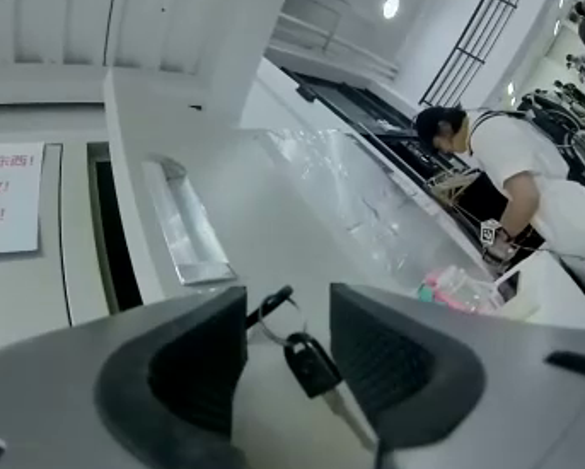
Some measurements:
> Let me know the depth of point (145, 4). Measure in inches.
30.6 inches.
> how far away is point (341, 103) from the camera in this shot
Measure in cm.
383.9 centimetres.
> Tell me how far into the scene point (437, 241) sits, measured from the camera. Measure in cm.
63.1 centimetres.
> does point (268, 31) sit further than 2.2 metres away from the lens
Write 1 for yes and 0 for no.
0
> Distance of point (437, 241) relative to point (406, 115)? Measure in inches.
213.1 inches.
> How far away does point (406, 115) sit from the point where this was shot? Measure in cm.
490.7 centimetres.
